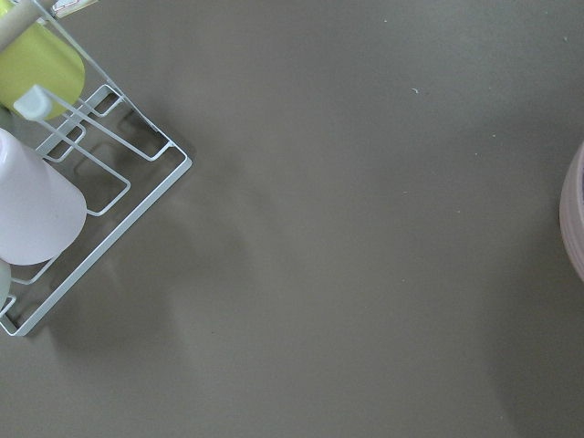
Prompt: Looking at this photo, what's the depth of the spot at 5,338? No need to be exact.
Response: The depth is 15in.

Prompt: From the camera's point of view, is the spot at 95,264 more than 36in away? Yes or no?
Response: no

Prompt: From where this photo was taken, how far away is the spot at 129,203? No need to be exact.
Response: About 16in from the camera.

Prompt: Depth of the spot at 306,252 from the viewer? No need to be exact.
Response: 15in.

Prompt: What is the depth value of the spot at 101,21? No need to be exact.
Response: 19in, roughly.

